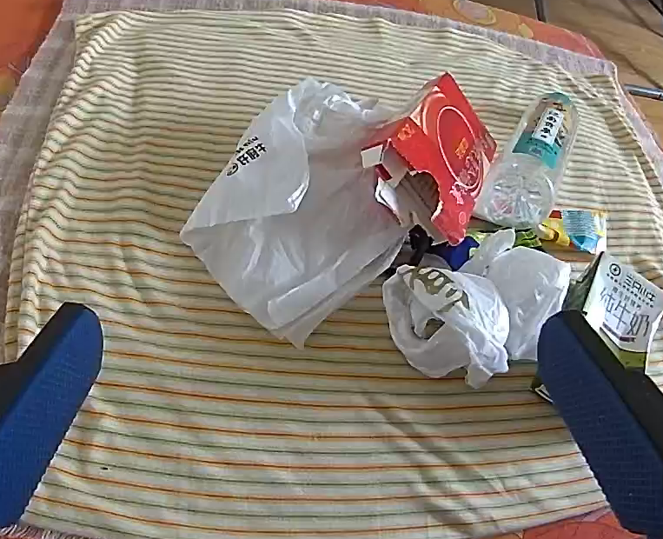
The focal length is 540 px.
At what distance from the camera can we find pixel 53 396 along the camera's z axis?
90 mm

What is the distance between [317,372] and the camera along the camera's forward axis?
299mm

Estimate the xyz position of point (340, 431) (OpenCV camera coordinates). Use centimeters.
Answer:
(0.5, 9.0, 28.6)

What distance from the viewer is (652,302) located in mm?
324

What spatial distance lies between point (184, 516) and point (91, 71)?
0.350 meters

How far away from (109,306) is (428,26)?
1.445 feet

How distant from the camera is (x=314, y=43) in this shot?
0.472 metres

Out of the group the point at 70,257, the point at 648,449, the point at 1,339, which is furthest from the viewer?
the point at 70,257

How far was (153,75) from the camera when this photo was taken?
410 millimetres

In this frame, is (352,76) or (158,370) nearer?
(158,370)

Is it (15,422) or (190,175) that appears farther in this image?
(190,175)

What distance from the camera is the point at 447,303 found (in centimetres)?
26.6

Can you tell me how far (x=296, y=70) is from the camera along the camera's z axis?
1.462ft

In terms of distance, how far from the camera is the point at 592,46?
0.660 meters

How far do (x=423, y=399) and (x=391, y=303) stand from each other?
6.1cm

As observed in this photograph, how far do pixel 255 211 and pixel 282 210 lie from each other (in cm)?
1.7

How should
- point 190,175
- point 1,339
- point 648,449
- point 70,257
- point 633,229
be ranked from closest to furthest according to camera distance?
point 648,449 → point 1,339 → point 70,257 → point 190,175 → point 633,229

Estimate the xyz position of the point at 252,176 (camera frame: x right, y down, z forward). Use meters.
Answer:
(-0.048, -0.056, 0.321)

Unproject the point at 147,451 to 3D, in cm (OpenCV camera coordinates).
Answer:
(-9.4, 9.9, 25.9)

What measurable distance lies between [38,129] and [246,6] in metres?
0.255

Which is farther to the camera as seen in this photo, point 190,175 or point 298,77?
point 298,77

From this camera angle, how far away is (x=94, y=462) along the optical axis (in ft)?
0.815

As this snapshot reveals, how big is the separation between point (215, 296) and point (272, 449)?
0.097 meters
